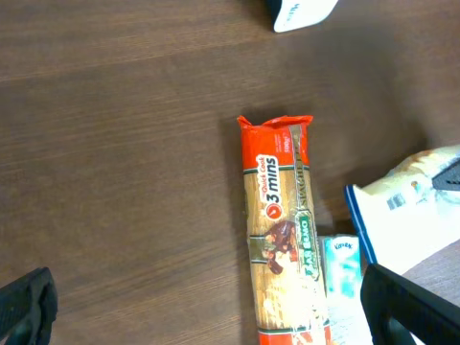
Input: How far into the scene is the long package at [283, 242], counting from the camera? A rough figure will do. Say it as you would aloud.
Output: thirty-five centimetres
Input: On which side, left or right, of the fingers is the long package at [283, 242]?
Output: right
